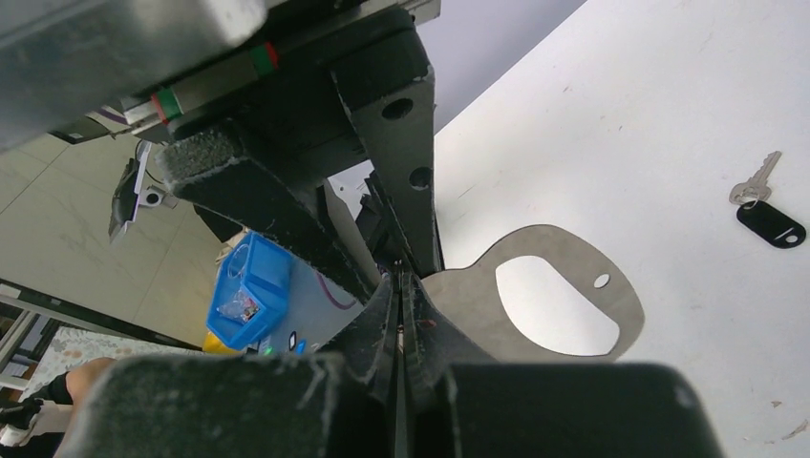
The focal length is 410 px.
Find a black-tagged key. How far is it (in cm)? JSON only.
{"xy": [769, 223], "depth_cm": 30.8}
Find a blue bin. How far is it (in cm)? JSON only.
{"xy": [254, 271], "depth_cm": 88.3}
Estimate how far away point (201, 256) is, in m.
2.864
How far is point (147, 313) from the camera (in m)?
2.460
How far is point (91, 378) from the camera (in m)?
0.947
